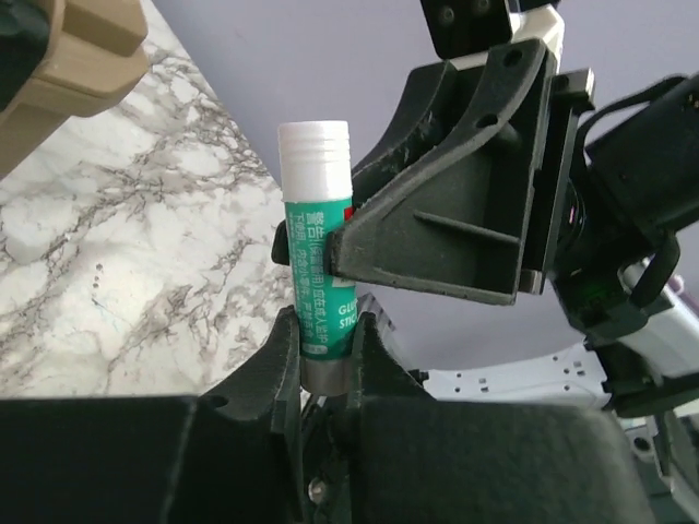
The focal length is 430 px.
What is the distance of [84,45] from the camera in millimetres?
237

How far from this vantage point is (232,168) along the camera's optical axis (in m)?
0.637

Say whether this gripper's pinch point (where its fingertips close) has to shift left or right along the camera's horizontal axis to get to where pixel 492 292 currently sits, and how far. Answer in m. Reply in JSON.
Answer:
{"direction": "right", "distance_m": 0.057}

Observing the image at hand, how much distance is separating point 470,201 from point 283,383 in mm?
102

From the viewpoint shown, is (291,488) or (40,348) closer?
(291,488)

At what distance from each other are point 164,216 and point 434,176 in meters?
0.425

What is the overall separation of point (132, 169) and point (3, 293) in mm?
203

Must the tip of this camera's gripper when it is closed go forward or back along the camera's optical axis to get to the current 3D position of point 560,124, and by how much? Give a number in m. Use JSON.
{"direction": "forward", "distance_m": 0.021}

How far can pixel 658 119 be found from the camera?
19.8 cm

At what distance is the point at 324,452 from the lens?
52.6cm

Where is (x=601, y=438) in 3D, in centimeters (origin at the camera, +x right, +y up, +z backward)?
(1.8, -1.3, -3.1)

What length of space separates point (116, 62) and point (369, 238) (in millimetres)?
228

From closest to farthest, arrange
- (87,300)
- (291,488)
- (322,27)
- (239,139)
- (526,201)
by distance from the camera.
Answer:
(291,488) → (526,201) → (87,300) → (322,27) → (239,139)

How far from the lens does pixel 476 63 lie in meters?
0.196

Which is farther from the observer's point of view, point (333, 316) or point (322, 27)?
point (322, 27)

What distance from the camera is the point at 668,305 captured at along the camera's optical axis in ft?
1.028

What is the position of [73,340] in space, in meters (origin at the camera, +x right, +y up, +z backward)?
(-0.231, -0.060, -0.351)

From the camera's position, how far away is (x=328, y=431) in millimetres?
544

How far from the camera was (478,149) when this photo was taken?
0.155m

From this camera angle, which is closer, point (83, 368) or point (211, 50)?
point (83, 368)

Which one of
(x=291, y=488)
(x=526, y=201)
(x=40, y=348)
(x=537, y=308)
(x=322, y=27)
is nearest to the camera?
(x=291, y=488)

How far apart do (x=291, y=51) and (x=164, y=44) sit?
186mm

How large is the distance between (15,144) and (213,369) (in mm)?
268

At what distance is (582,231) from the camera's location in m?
0.226

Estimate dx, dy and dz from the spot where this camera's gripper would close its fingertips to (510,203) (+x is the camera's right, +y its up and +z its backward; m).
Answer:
(0.065, 0.043, -0.010)

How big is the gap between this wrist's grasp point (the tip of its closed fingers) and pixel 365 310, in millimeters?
645

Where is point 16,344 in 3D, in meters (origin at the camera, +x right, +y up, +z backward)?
(-0.252, -0.058, -0.316)
